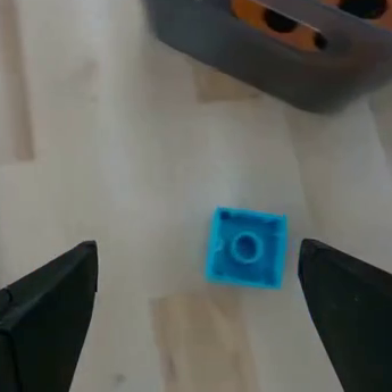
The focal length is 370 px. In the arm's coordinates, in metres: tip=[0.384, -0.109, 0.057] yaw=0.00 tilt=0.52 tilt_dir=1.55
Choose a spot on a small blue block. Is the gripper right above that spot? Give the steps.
Small blue block: pixel (245, 247)
Spot straight below the gripper: (188, 255)
Gap right in the picture ≈ 0.025 m
Gap up in the picture ≈ 0.003 m
Picture right, in the arm's axes = (cos(yaw), sin(yaw)) = (cos(0.00), sin(0.00)) = (1.000, 0.000)
Picture up, in the arm's axes = (-sin(yaw), cos(yaw)) = (0.000, 1.000)
Move = gap right * picture right + gap up * picture up = 0.025 * (1.000, 0.000) + 0.003 * (0.000, 1.000) = (0.025, 0.003) m
New position = tip + move = (0.384, -0.109) + (0.025, 0.003) = (0.409, -0.106) m
Length of the move = sqrt(0.025^2 + 0.003^2) = 0.025 m
Lined up (within 0.02 m)? 0.025 >= 0.02, so no
